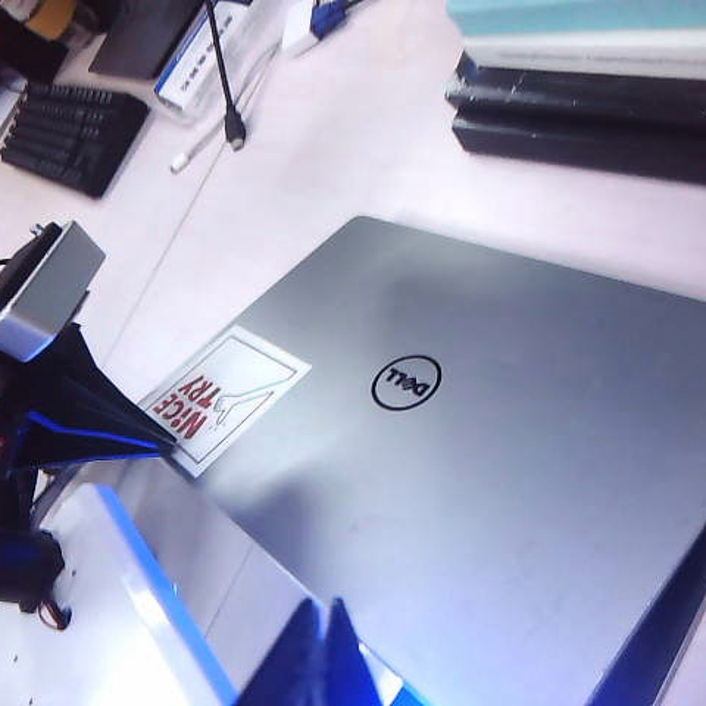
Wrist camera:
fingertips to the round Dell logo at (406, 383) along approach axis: 25 centimetres.
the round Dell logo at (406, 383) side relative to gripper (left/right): Right.
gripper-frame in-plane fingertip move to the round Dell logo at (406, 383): Right 1 centimetre, then down 13 centimetres.
